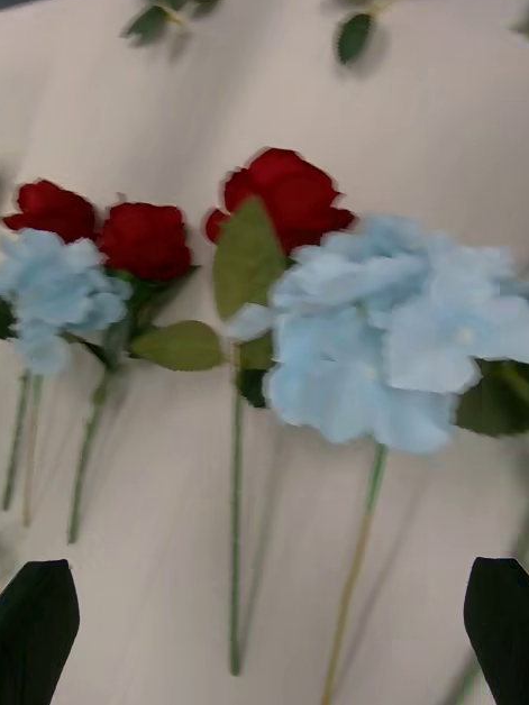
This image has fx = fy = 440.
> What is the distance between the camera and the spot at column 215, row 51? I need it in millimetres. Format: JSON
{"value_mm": 419}
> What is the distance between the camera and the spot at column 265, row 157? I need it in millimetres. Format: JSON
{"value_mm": 270}
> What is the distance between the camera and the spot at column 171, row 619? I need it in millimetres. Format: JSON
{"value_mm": 328}
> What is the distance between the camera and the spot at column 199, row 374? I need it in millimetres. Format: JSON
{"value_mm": 356}
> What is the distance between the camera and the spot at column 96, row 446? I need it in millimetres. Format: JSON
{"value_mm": 402}
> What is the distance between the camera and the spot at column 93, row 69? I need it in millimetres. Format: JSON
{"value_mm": 523}
